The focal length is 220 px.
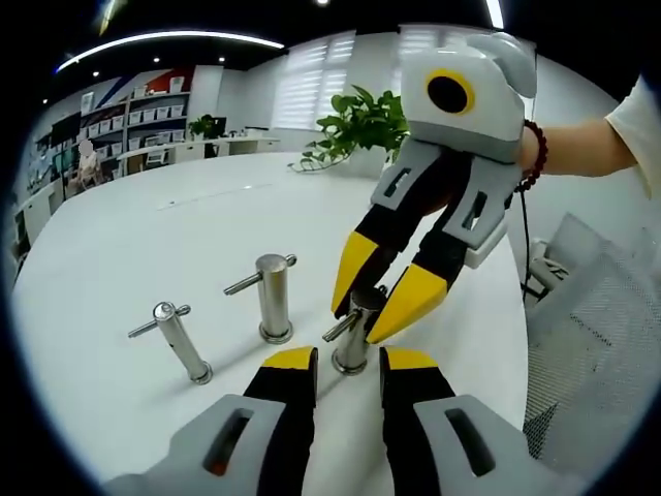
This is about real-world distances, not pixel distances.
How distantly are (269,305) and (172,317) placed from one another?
0.06 meters

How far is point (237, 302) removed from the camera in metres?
0.17

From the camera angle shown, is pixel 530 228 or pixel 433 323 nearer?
pixel 433 323

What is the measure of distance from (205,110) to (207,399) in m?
5.50

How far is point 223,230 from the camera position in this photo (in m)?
0.27

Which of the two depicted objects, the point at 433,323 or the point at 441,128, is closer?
the point at 441,128

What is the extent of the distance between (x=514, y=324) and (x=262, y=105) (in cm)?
495.1

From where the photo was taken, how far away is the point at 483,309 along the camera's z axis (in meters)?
0.22

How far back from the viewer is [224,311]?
0.514 feet

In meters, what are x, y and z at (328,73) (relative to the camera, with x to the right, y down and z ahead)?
(-0.253, -2.690, 2.490)

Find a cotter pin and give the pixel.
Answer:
(243, 280)

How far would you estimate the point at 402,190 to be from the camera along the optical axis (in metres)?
0.12

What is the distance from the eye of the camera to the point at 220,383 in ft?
0.34

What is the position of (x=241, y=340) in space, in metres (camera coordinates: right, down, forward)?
(-0.077, 0.065, 0.138)

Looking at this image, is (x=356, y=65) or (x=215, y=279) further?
(x=356, y=65)

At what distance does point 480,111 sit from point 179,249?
31.0 cm

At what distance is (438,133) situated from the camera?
0.368 feet

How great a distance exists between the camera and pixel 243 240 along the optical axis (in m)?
0.26
